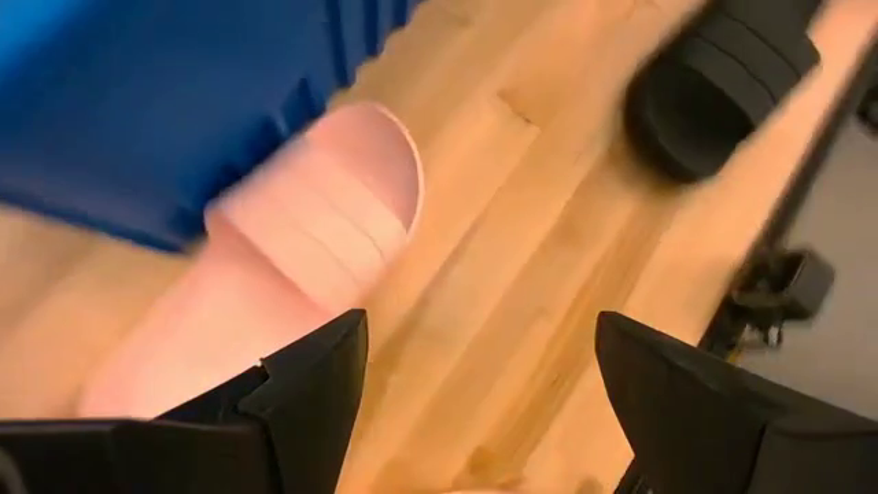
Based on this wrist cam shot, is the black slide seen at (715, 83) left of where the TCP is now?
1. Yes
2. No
2. No
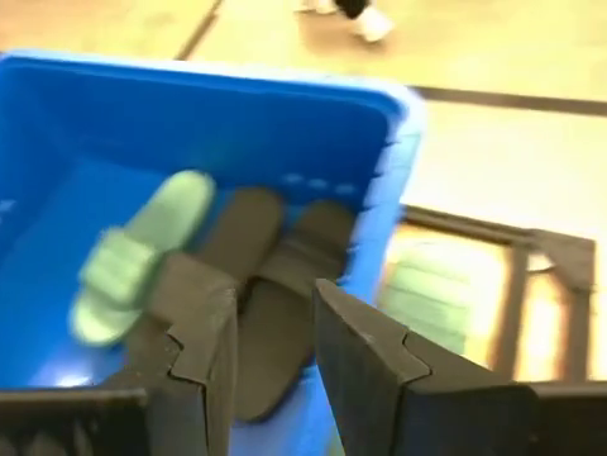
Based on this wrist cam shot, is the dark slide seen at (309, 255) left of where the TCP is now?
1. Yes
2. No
2. No
